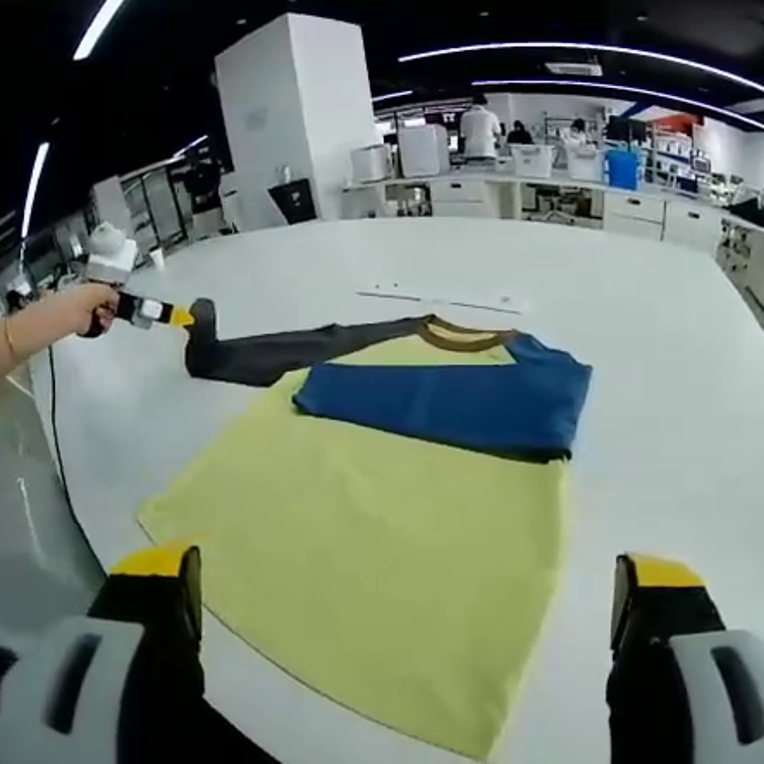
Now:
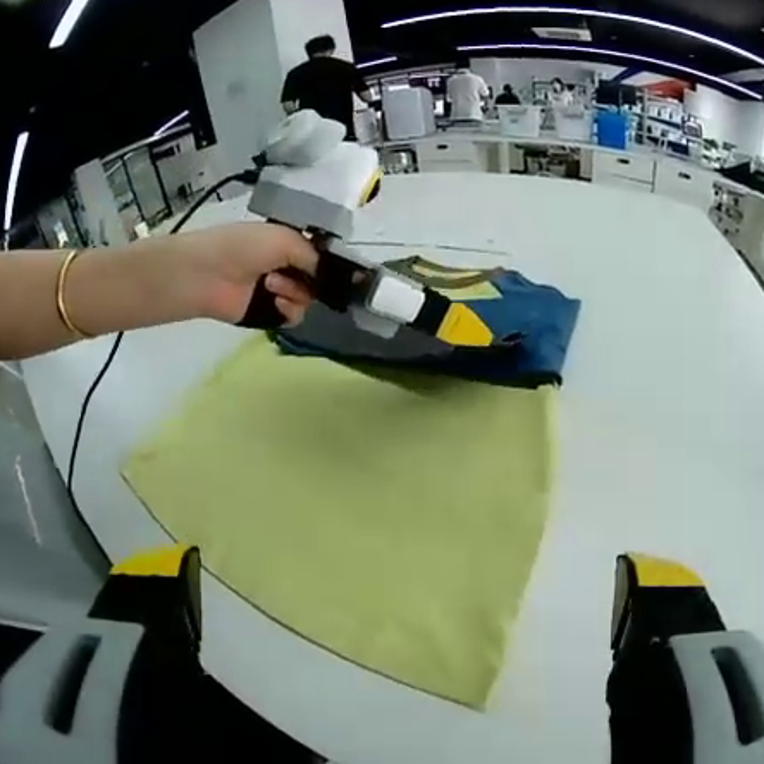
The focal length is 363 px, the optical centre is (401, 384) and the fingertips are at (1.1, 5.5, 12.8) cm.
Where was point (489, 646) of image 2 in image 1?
[493, 704]
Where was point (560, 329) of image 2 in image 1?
[571, 400]
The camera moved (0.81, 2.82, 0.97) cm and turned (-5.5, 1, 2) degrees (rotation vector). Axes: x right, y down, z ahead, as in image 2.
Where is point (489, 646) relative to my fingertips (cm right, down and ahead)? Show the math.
Match in image 1: (493, 704)
Lens distortion: too large to triangulate
Depth by eye ≈ 15.2 cm
Right of the camera ≈ 4.7 cm
Down from the camera ≈ 13.9 cm
Offset = (right, down, depth) − fingertips = (4.7, 13.9, 15.2) − (1.1, 5.5, 12.8) = (3.6, 8.4, 2.4) cm
Between the fingers? no
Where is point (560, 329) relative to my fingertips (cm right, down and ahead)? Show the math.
Match in image 1: (571, 400)
Lens distortion: too large to triangulate
Depth by eye ≈ 32.4 cm
Right of the camera ≈ 15.3 cm
Down from the camera ≈ -5.4 cm
Offset = (right, down, depth) − fingertips = (15.3, -5.4, 32.4) − (1.1, 5.5, 12.8) = (14.2, -10.9, 19.6) cm
Between the fingers? no
